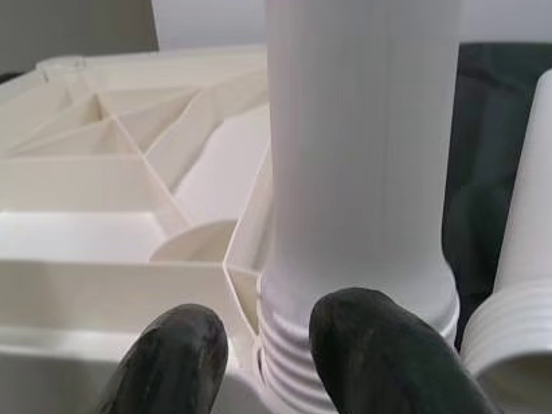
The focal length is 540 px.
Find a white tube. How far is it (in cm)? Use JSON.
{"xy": [363, 22], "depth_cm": 9.1}
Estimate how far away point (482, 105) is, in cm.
37.7
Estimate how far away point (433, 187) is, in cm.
10.9
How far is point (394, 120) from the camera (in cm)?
9.8
